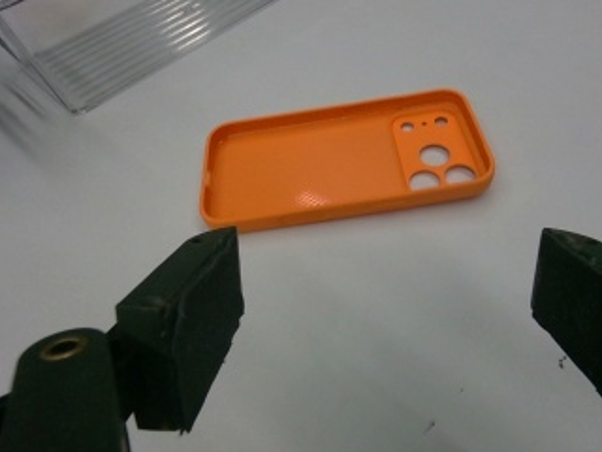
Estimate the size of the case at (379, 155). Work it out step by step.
Real size ≈ 15.5 cm
Edge pixels: (201, 183), (484, 140)
Apparent size = √((484 - 201)² + (183 - 140)²) = 286 px
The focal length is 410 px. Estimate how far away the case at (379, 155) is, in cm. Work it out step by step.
Depth = focal length × real size / apparent size = 410 × 15.5 / 286 = 22.2 cm
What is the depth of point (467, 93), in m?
0.262
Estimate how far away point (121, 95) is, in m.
0.282
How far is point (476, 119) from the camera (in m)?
0.240
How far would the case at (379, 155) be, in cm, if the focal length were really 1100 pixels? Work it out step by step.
Depth = focal length × real size / apparent size = 1100 × 15.5 / 286 = 59.6 cm
